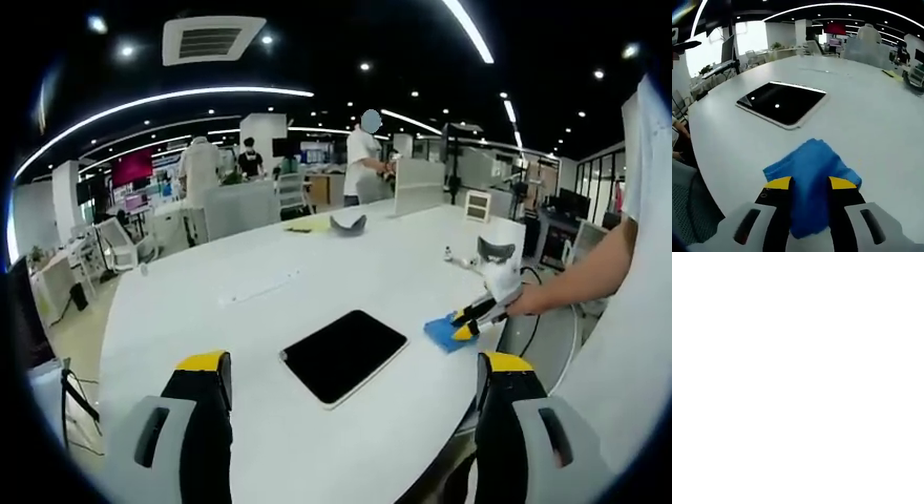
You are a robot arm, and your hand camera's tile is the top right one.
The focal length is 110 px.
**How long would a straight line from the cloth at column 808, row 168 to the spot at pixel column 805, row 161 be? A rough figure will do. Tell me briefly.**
roughly 1 centimeter

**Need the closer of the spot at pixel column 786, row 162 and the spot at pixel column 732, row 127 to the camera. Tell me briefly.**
The spot at pixel column 786, row 162 is closer to the camera.

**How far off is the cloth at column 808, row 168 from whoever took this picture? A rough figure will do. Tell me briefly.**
Close to 12 centimeters.

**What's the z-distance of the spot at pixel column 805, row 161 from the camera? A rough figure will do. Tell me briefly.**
13 centimeters or so.

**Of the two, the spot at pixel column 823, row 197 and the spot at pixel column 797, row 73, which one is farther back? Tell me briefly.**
The spot at pixel column 797, row 73, by depth.

